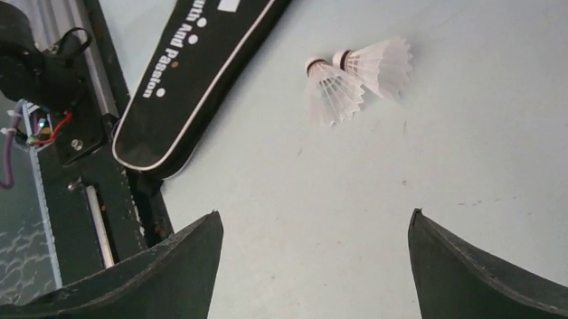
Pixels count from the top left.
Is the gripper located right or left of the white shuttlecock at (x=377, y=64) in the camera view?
Left.

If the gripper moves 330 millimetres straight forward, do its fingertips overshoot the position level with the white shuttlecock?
Yes.

